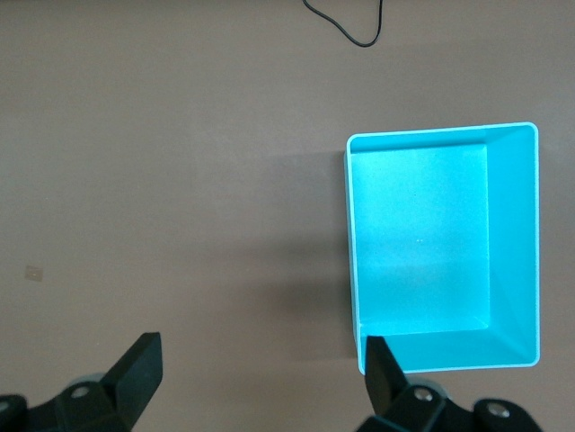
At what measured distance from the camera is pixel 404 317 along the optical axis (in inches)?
21.81

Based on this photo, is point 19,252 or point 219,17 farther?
point 19,252

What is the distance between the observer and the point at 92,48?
0.529 meters

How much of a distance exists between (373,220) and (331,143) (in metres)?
0.135

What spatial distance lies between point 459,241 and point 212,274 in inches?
15.48

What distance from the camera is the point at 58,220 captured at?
0.554 meters

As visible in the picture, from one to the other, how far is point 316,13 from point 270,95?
13.9 centimetres

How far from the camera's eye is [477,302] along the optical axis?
0.549 m

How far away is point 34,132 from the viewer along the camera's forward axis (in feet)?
1.779

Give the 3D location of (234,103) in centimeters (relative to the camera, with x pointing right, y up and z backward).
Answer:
(-8.4, 17.5, -53.2)

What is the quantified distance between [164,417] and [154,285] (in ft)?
0.740

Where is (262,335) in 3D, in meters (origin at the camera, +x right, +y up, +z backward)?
(-0.044, -0.191, -0.562)

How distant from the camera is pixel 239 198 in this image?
0.545 meters

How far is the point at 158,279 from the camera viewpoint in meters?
0.558

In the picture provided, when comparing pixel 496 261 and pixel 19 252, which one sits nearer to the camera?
pixel 496 261

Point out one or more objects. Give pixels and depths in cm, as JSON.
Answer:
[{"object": "box", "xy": [513, 261], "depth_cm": 48.5}]

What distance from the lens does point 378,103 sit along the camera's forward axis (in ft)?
1.732
